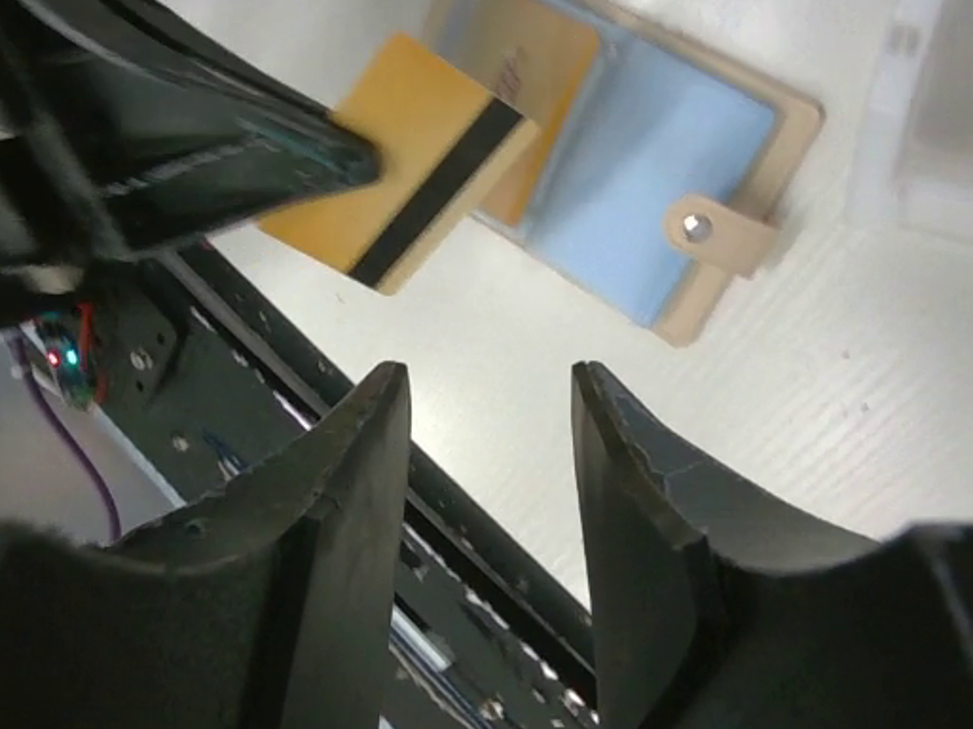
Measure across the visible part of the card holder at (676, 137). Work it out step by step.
True size ≈ 10.1 cm
Edge pixels: (535, 255), (649, 23)
Size in pixels = √((649 - 535)² + (255 - 23)²) = 258 px
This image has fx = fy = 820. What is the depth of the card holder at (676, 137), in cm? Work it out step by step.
Depth = focal length · true size / size in pixels = 820 · 10.1 / 258 = 32.1 cm
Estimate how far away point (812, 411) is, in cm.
30.8
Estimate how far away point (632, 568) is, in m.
0.083
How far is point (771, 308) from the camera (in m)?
0.307
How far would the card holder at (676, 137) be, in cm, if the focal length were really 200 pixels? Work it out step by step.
Depth = focal length · true size / size in pixels = 200 · 10.1 / 258 = 7.8 cm
